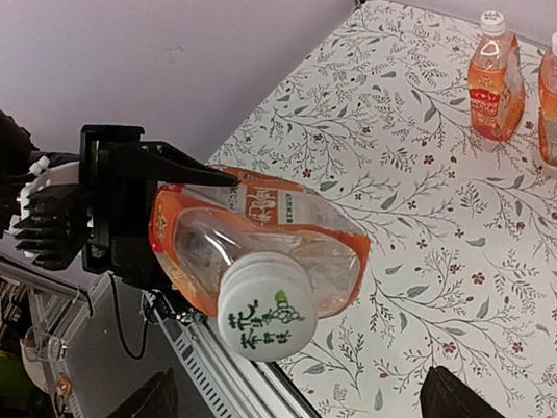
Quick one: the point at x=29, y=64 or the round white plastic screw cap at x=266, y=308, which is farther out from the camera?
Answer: The point at x=29, y=64.
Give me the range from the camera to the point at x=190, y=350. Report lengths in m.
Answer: 0.569 m.
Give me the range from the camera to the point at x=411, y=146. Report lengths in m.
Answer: 0.531 m.
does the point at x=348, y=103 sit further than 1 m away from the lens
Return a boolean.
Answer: False
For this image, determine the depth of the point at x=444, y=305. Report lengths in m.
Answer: 0.409 m.
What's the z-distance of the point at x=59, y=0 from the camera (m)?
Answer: 0.453 m.
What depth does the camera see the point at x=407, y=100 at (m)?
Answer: 0.571 m.
